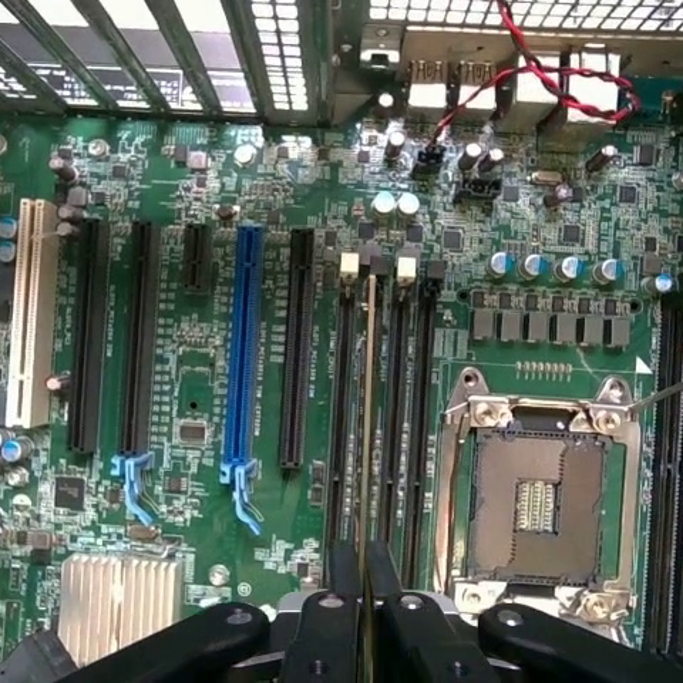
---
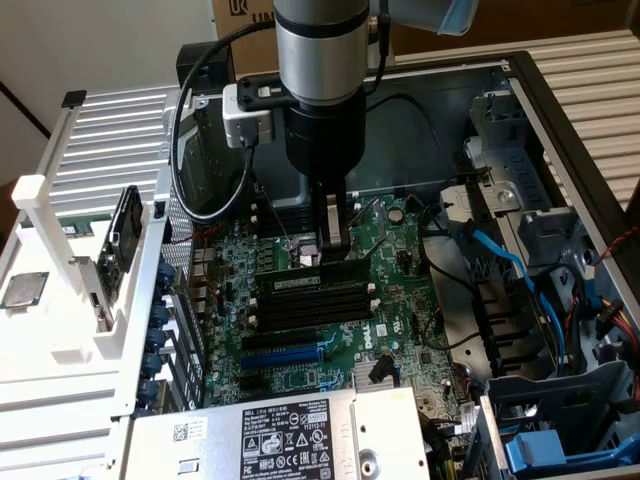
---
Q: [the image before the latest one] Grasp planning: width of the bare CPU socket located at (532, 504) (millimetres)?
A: 48 mm
